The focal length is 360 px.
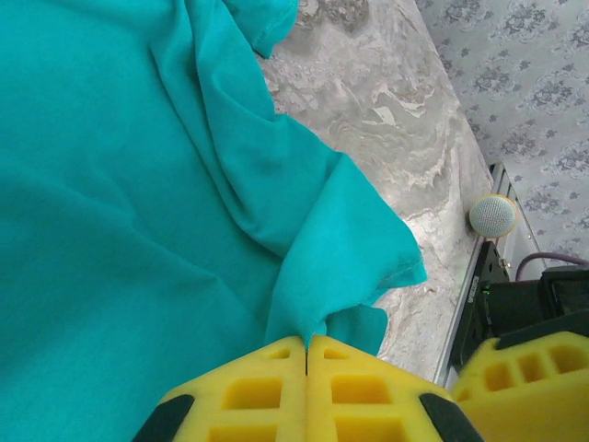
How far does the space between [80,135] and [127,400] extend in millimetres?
110

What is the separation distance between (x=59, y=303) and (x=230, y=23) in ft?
0.524

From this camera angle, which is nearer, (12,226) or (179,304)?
(12,226)

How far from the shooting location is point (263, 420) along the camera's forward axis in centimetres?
5.7

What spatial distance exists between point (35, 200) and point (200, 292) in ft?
0.250

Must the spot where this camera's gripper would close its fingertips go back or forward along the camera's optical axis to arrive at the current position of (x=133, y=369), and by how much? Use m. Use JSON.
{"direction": "forward", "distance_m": 0.053}

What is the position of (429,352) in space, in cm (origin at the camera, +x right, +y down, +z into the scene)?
(11.5, 11.5, 31.6)

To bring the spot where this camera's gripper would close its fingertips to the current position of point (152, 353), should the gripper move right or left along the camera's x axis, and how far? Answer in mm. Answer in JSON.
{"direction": "left", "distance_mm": 63}

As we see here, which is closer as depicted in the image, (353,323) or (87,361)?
(87,361)

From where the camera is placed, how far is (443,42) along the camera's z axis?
0.560 metres

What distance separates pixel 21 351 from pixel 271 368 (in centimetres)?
10.5

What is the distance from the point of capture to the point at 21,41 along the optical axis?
0.144 meters

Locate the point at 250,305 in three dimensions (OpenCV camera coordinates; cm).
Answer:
(-2.5, 4.4, 18.9)

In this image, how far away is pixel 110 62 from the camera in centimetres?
16.7

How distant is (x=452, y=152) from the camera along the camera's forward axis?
458mm

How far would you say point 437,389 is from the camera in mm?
64

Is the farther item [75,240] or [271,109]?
[271,109]

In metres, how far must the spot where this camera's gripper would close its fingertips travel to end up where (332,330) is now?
0.102

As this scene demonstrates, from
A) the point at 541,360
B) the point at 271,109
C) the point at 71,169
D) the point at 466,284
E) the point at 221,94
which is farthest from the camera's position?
the point at 466,284

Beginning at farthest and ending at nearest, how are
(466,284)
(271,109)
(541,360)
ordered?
1. (466,284)
2. (271,109)
3. (541,360)

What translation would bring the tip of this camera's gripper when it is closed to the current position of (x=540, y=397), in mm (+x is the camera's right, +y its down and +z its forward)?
(79, 23, 25)

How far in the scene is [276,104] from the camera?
245mm

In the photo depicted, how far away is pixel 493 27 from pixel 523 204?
11.81 inches

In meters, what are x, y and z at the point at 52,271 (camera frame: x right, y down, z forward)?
(-0.092, 0.019, 0.134)

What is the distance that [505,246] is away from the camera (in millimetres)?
525

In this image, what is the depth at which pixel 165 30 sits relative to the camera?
183 millimetres

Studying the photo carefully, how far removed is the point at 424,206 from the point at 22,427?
1.129 feet
